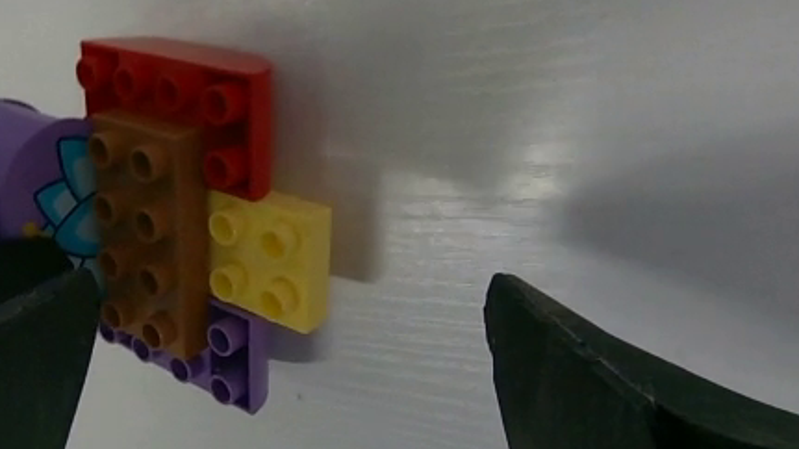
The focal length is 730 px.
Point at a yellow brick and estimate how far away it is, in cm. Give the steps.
Position in the image: (269, 245)
Opposite edges: (269, 193), (269, 320)
Size in pixels = 320 - 193 = 127 px
Physical size ≈ 3.1 cm
Distance = focal length · physical size / size in pixels = 730 · 3.1 / 127 = 17.8 cm
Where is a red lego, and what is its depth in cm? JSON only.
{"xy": [191, 84], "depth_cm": 16.9}
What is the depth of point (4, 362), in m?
0.107
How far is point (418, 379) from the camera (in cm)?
19.7
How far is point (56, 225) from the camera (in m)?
0.181
